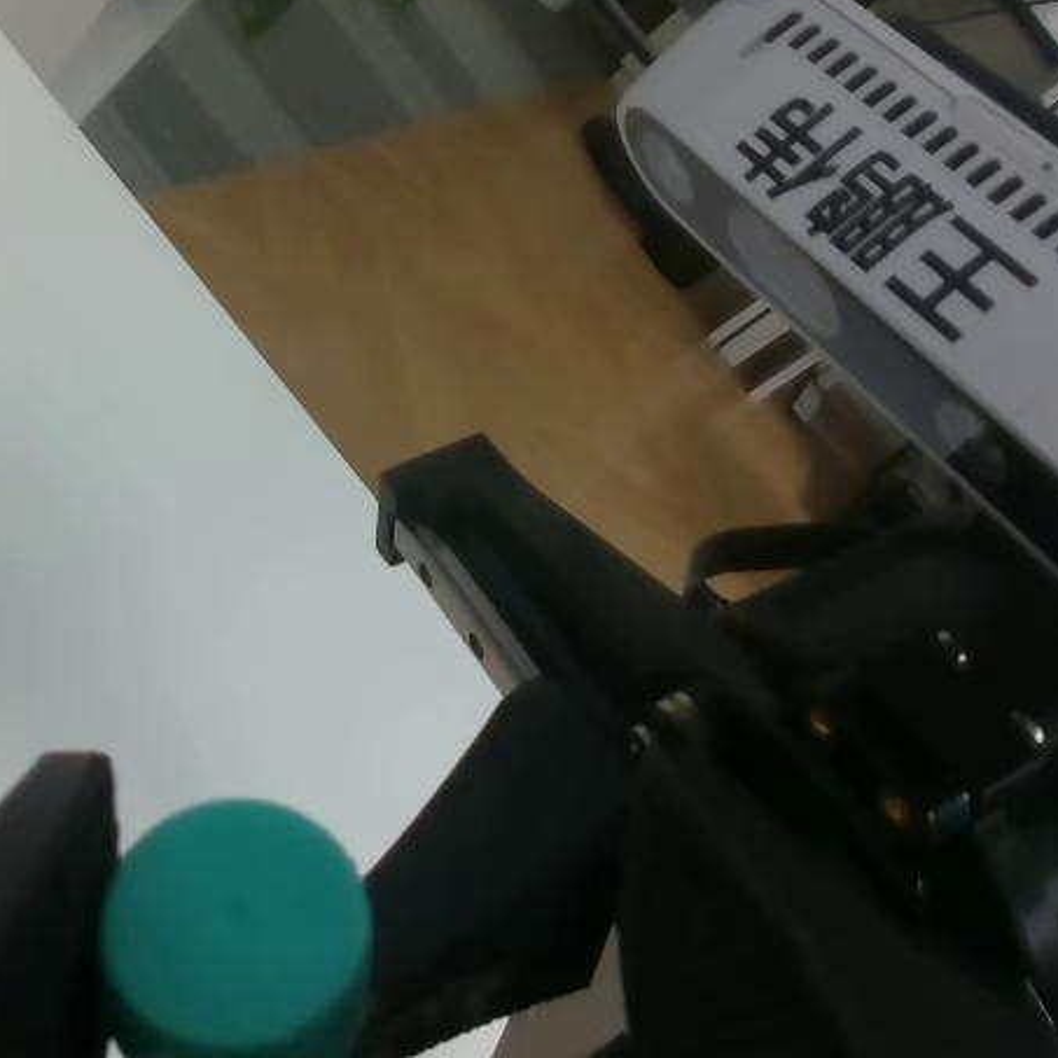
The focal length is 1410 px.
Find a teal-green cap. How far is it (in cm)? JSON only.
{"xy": [239, 912], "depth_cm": 10.4}
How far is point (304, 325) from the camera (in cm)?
217.9
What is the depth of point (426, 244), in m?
2.676
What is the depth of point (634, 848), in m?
0.120
